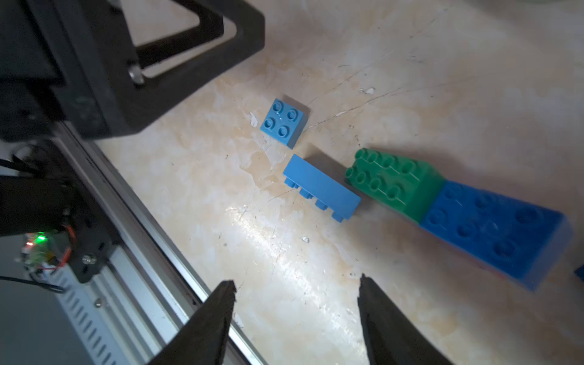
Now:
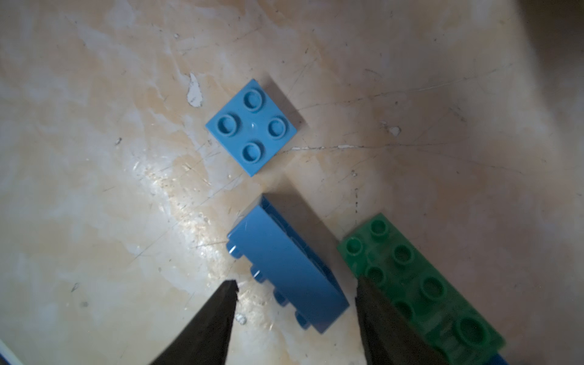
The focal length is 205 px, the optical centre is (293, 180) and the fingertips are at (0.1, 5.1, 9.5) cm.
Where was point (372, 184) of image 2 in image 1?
[366, 129]
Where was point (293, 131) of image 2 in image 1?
[301, 113]
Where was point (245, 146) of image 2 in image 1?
[279, 129]
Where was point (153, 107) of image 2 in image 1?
[237, 135]
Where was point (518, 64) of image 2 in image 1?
[451, 6]
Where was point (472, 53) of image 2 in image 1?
[409, 20]
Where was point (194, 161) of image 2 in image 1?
[260, 153]
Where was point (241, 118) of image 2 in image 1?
[274, 118]
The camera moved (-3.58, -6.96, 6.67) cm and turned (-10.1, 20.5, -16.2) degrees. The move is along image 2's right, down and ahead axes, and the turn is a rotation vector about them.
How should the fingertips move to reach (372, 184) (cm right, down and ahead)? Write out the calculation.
In image 1: (366, 129)
Lens distortion: small, but non-square pixels can throw off triangulation
Estimated depth ≈ 12.8 cm
Right of the camera = (x − centre x) × depth / focal length = (372 − 293) × 12.8 / 205 = 4.9 cm
Down from the camera = (y − centre y) × depth / focal length = (184 − 180) × 12.8 / 205 = 0.2 cm
Offset = (right, down, depth) − fingertips = (4.9, 0.2, 12.8) − (0.1, 5.1, 9.5) = (4.8, -4.9, 3.3) cm
If I closed now, would that point be between the fingertips? no
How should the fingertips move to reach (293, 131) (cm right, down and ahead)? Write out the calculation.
In image 1: (301, 113)
Lens distortion: small, but non-square pixels can throw off triangulation
Estimated depth ≈ 10.2 cm
Right of the camera = (x − centre x) × depth / focal length = (293 − 293) × 10.2 / 205 = 0.0 cm
Down from the camera = (y − centre y) × depth / focal length = (131 − 180) × 10.2 / 205 = -2.4 cm
Offset = (right, down, depth) − fingertips = (0.0, -2.4, 10.2) − (0.1, 5.1, 9.5) = (-0.1, -7.5, 0.7) cm
If I closed now, would that point be between the fingertips? no
